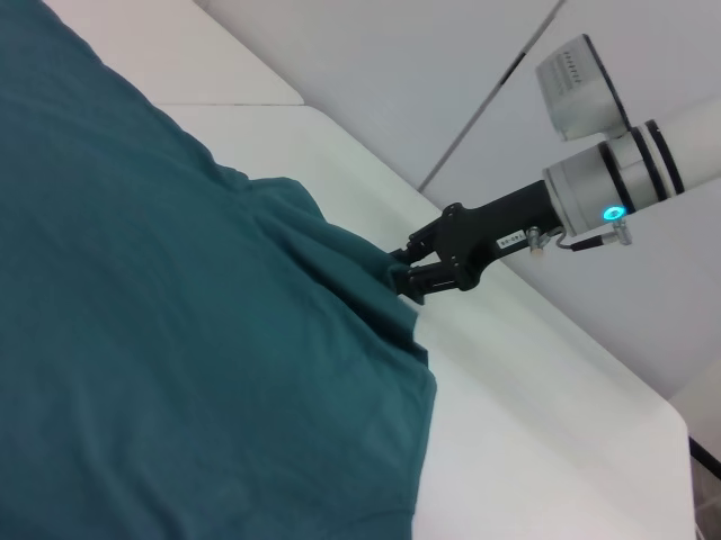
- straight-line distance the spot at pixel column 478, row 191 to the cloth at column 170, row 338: 52.6cm
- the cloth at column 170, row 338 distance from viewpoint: 37.9cm
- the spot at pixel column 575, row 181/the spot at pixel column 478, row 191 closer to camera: the spot at pixel column 575, row 181
